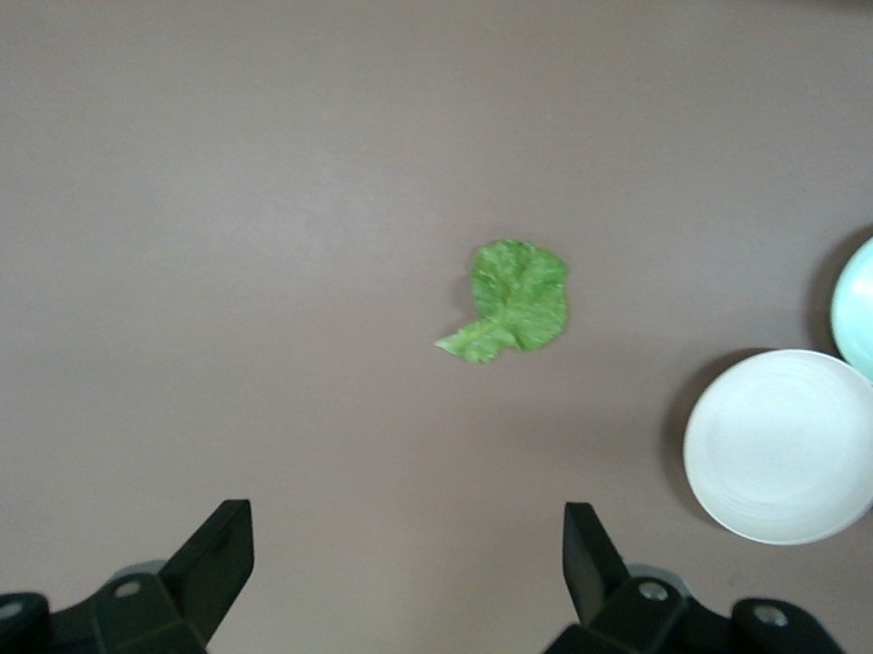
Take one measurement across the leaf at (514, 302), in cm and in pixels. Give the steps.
Real span ≈ 14.1 cm
Endpoints: (489, 359), (540, 248)
Span in the image = √((540 − 489)² + (359 − 248)²) = 122 px
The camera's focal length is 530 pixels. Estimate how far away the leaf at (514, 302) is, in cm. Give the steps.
Depth = focal length × real span ÷ span in the image = 530 × 14.1 ÷ 122 = 61.3 cm
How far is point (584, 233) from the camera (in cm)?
60.4
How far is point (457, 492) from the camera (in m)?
0.64
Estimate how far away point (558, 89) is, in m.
0.59
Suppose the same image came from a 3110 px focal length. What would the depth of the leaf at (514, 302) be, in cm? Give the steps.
Depth = focal length × real span ÷ span in the image = 3110 × 14.1 ÷ 122 = 359.4 cm
